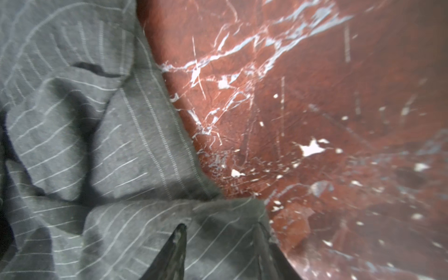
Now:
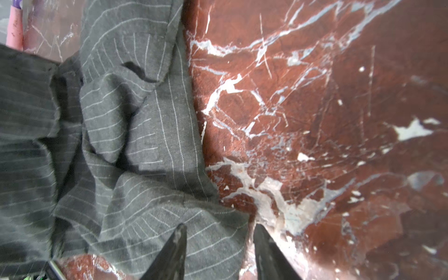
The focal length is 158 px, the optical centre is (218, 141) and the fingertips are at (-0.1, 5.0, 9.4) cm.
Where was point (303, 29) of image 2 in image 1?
[230, 56]
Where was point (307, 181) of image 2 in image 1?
[240, 194]
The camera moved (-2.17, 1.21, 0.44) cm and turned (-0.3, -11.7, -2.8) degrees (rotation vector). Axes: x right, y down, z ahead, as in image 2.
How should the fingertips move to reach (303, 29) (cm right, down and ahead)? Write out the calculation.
Same point in image 1: (230, 56)
Lens distortion: small
Corrected for the turn = (230, 56) rotated by (0.3, 11.7, 2.8) degrees = (268, 53)
Shift in x = 268 − 303 = -35 px
Pixels from centre = 268 − 218 = 50 px
Depth = (focal length × move right − pixels from centre × move ahead) / shift = (158 × (-2.17) − 50 × 0.44) / (-35) = (-342.86 − 22) / (-35) = -364.86 / (-35) = 10.4 cm
Right of the camera ≈ 5.6 cm
Down from the camera ≈ -6.9 cm
From the fingertips = (right, down, depth) − fingertips = (5.6, -6.9, 10.4) − (-0.1, 5.0, 9.4) = (5.7, -11.9, 1.0) cm
Between the fingers? no
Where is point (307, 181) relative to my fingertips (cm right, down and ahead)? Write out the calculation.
Same point in image 1: (240, 194)
Lens distortion: small
Corrected for the turn = (240, 194) rotated by (0.3, 11.7, 2.8) degrees = (271, 198)
Shift in x = 271 − 307 = -36 px
Pixels from centre = 271 − 218 = 53 px
Depth = (focal length × move right − pixels from centre × move ahead) / shift = (158 × (-2.17) − 53 × 0.44) / (-36) = (-342.86 − 23.32) / (-36) = -366.18 / (-36) = 10.2 cm
Right of the camera ≈ 5.8 cm
Down from the camera ≈ 2.4 cm
From the fingertips = (right, down, depth) − fingertips = (5.8, 2.4, 10.2) − (-0.1, 5.0, 9.4) = (5.9, -2.6, 0.8) cm
Between the fingers? no
